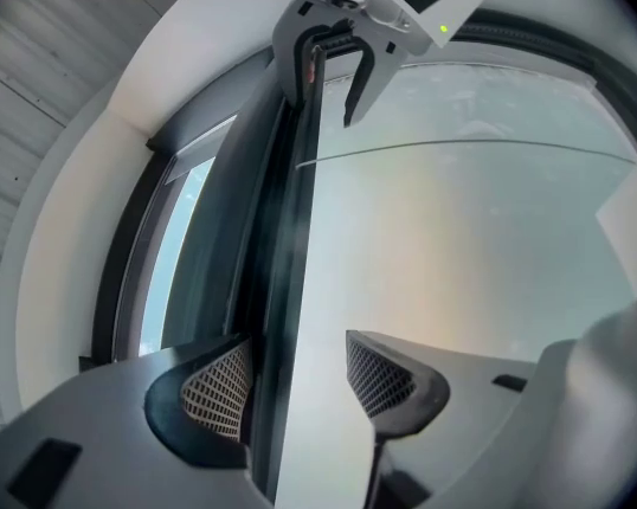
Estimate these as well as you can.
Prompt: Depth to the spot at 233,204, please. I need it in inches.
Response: Maybe 3.8 inches.

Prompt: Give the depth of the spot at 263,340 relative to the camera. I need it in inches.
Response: Approximately 3.5 inches.

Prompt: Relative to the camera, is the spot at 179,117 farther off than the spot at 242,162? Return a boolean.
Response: true

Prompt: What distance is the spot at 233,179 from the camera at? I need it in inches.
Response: 3.9 inches from the camera.

